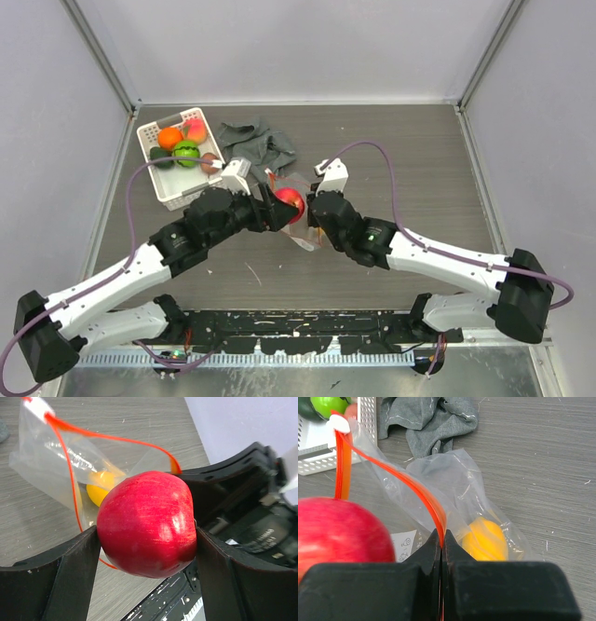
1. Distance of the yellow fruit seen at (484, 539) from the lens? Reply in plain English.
The yellow fruit seen at (484, 539) has a depth from the camera of 26 centimetres.
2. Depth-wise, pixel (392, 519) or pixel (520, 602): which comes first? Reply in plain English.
For pixel (392, 519) versus pixel (520, 602), closer to the camera is pixel (520, 602).
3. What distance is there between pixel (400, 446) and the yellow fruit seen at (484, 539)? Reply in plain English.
Measured point to point, pixel (400, 446) and the yellow fruit seen at (484, 539) are 28 centimetres apart.
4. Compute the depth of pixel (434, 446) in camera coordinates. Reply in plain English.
The z-distance from the camera to pixel (434, 446) is 34 centimetres.
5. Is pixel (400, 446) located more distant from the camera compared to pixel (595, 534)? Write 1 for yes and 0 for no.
1
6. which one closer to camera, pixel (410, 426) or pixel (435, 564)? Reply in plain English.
Of pixel (410, 426) and pixel (435, 564), the one in front from the camera's view is pixel (435, 564).
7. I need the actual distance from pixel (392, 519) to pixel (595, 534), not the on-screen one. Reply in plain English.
As the crow flies, pixel (392, 519) to pixel (595, 534) is 35 centimetres.
